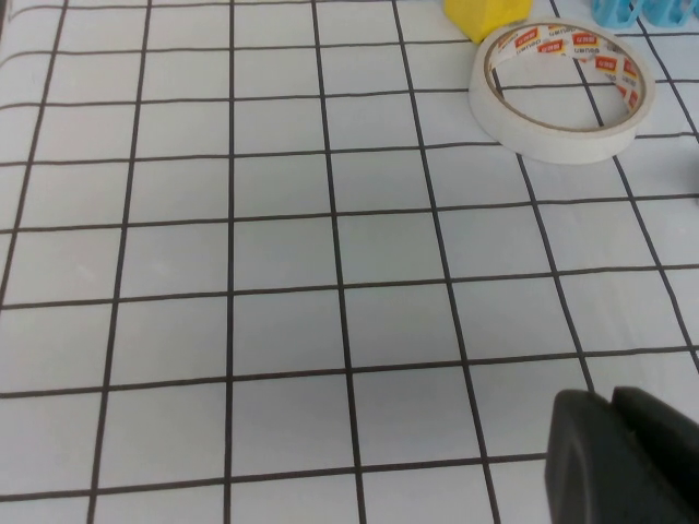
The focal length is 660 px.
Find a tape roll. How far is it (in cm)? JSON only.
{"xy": [561, 93], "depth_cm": 37.7}
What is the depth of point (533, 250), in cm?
31.5
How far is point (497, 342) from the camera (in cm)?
28.7
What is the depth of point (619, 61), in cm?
37.5
